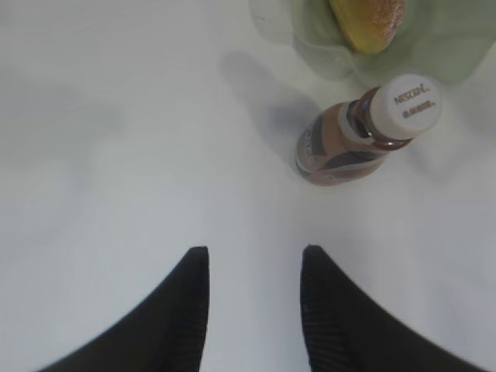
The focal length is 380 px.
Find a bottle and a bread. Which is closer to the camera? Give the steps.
Bottle: pixel (352, 137), depth: about 23.7 cm
Bread: pixel (369, 22), depth: about 32.3 cm
Depths: 23.7 < 32.3
Closer: bottle
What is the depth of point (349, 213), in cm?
35.7
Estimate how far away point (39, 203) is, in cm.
33.0
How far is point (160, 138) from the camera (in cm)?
34.8
